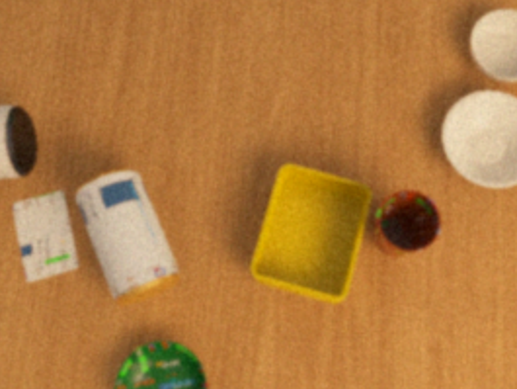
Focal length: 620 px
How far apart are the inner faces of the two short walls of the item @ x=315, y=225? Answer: Approx. 4.4 inches.
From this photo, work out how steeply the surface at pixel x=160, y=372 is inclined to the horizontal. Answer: Approx. 2 degrees.
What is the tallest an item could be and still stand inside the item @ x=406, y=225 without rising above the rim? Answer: Approx. 3.3 inches.
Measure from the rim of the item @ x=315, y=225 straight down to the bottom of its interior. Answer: Approx. 1.6 inches.
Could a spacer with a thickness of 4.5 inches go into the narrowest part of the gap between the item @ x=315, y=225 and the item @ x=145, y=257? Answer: No.
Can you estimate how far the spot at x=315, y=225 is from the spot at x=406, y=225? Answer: Approx. 3.8 inches.
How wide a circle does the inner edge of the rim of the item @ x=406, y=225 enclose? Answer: Approx. 2.2 inches.
